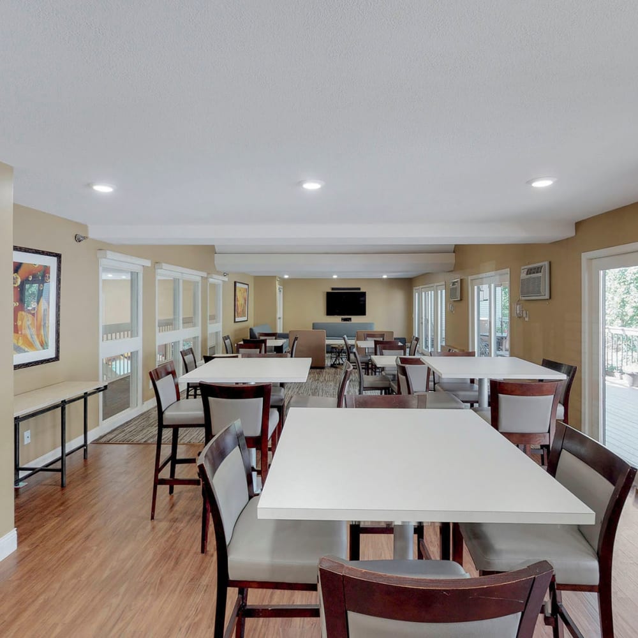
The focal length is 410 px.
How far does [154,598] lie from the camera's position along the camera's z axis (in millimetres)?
1949

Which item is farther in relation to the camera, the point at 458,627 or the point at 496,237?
the point at 496,237

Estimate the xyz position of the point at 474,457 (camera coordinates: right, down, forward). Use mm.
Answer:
(558, 497, 1482)

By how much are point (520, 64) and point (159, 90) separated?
1318 millimetres

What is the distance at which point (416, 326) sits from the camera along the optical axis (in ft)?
37.7

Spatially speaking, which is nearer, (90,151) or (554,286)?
(90,151)

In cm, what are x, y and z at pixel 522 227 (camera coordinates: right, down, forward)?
(202, -91, 409)

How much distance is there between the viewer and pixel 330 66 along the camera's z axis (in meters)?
1.43

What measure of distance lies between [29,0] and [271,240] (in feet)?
10.6

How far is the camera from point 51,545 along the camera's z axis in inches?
94.1

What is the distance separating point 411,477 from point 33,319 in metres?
3.40

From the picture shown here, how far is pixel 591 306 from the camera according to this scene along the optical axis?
3818 mm

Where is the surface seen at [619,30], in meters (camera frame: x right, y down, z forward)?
(0.91, -0.87, 1.25)

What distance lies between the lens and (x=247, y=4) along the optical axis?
1148 millimetres

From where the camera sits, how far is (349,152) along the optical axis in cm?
224

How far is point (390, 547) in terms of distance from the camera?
2420 mm

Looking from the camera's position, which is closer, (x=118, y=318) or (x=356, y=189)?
(x=356, y=189)

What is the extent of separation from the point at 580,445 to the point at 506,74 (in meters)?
1.40

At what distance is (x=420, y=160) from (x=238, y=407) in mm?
1754

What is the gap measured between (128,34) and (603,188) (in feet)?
9.92

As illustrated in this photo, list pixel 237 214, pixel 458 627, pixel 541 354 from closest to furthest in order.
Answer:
pixel 458 627 → pixel 237 214 → pixel 541 354

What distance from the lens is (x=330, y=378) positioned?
27.0ft

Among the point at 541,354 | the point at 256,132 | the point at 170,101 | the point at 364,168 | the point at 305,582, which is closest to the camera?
the point at 305,582
